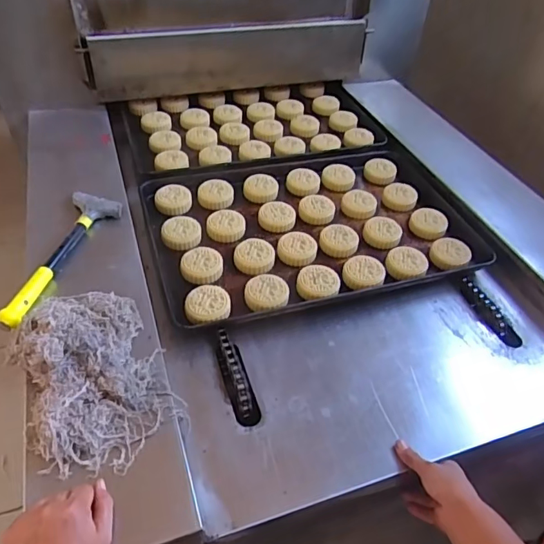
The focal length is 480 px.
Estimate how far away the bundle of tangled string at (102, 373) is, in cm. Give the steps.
Opposite edges: (96, 291), (96, 476)
Real size ~ 23.2 cm
Size in the image = 476 - 291 = 185 px
Depth = focal length * real size / size in the image = 480 * 23.2 / 185 = 60.2 cm
